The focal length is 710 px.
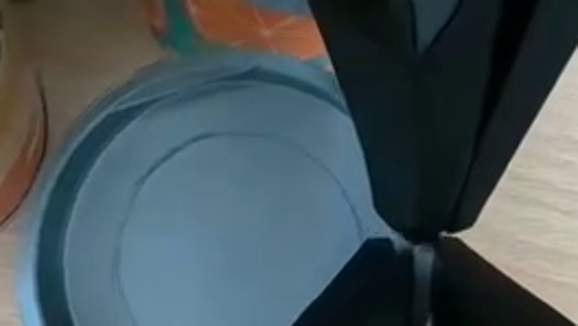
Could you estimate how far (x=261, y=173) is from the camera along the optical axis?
121mm

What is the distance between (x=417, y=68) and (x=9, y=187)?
10.7cm

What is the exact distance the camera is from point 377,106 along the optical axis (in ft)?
0.281

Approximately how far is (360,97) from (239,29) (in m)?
0.072

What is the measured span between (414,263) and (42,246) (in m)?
0.058

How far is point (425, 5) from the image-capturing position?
0.233 feet

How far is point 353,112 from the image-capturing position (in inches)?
3.59

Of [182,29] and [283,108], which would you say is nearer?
[283,108]

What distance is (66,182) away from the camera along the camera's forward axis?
0.116 m

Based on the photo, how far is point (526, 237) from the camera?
0.671 feet

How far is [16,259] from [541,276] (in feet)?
0.465

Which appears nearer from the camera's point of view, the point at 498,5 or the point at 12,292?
the point at 498,5

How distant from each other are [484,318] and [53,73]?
140 mm

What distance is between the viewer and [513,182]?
0.682 ft

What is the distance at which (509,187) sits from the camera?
8.16 inches

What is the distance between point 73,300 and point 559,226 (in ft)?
0.485

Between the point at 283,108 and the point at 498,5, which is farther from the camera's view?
the point at 283,108

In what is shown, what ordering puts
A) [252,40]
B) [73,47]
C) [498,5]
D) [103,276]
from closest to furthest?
[498,5], [103,276], [252,40], [73,47]

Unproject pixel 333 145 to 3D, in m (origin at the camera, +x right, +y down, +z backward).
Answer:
(0.008, -0.003, -0.122)

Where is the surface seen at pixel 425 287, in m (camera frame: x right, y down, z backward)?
(0.019, 0.017, -0.098)

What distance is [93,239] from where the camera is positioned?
4.60 inches

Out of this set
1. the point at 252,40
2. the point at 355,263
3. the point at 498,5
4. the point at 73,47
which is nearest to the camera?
the point at 498,5

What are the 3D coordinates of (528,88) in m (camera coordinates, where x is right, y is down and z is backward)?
(0.030, -0.009, -0.086)
